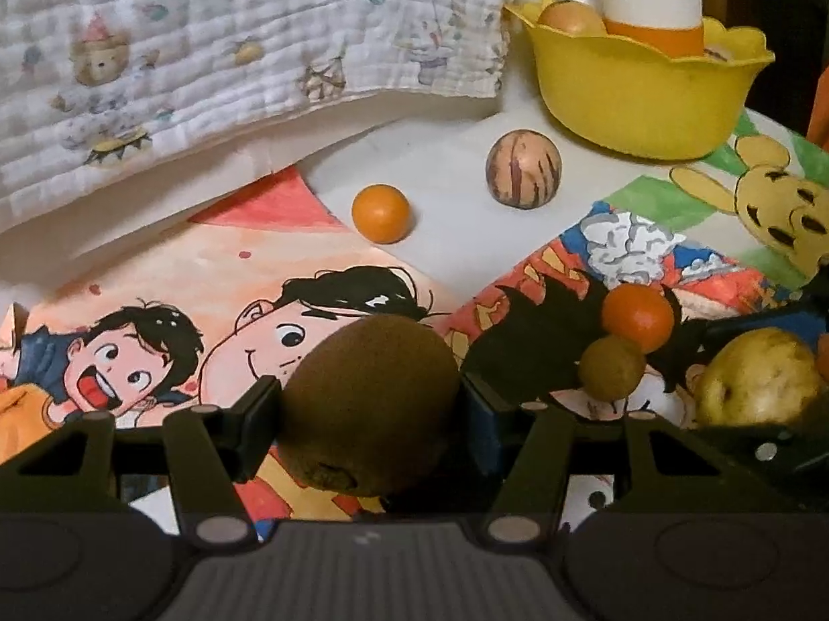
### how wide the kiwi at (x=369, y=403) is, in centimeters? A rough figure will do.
About 5 cm

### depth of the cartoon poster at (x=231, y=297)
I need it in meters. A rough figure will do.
About 0.26 m

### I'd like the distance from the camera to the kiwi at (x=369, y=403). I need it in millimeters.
About 130 mm

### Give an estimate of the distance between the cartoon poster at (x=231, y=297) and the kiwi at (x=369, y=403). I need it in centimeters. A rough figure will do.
About 16 cm

